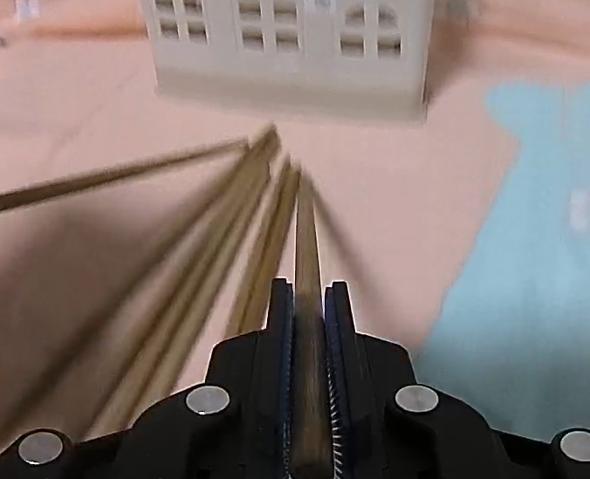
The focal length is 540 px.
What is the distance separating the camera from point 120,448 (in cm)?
7.3

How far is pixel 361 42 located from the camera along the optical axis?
0.982 feet

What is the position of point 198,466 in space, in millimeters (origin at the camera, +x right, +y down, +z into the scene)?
(-14, 34, 75)

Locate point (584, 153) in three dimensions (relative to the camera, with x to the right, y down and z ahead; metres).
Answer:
(0.186, -0.050, 0.307)

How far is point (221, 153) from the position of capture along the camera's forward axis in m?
0.321

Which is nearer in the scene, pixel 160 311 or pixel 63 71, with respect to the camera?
pixel 160 311

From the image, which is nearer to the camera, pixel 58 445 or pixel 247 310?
pixel 58 445

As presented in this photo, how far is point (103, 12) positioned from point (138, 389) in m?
0.352

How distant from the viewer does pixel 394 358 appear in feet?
0.325

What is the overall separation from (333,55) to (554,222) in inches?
6.37

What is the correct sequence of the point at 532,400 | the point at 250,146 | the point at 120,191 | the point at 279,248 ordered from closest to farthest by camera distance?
the point at 532,400 < the point at 279,248 < the point at 120,191 < the point at 250,146

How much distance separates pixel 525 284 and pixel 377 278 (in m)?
0.073

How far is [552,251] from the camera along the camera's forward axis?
0.256 metres

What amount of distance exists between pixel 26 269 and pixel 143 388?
102mm

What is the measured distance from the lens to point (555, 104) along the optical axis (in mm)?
344

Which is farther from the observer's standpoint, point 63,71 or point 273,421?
point 63,71

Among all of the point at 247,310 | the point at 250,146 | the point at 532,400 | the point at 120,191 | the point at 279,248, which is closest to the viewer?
the point at 532,400

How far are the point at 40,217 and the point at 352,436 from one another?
0.863 ft

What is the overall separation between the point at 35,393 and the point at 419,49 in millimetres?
276

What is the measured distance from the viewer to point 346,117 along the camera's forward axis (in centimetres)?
34.0

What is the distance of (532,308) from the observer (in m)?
0.234

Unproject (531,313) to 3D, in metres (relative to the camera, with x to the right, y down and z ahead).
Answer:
(0.109, 0.037, 0.232)

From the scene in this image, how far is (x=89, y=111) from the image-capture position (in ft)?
1.174
